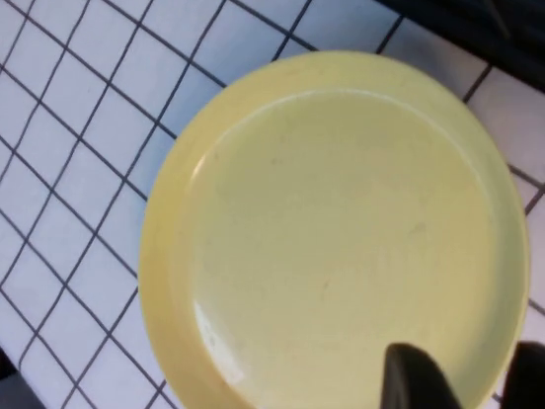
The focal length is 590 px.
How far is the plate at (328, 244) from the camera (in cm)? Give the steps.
Physical size ≈ 20.1 cm
Edges: (140, 250), (528, 250)
Apparent size = 528 − 140 = 388 px
Depth = focal length × physical size ÷ apparent size = 590 × 20.1 ÷ 388 = 30.6 cm
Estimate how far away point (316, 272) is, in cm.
31.1
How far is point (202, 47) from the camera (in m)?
0.359
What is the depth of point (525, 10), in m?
0.265
